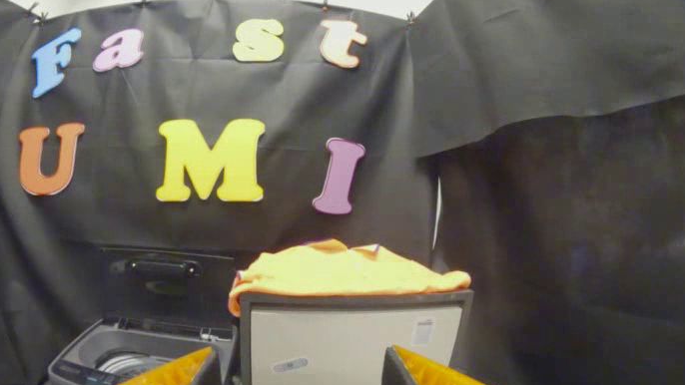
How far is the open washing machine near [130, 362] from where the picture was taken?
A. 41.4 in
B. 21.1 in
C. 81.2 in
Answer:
B
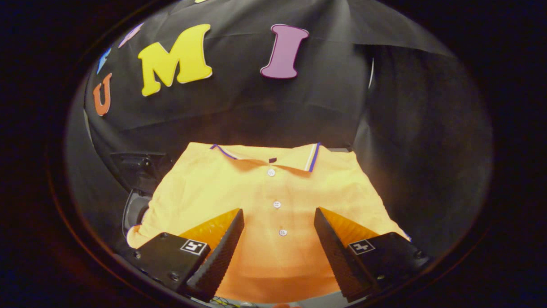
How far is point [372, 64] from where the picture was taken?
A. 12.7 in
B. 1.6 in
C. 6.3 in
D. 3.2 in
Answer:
A
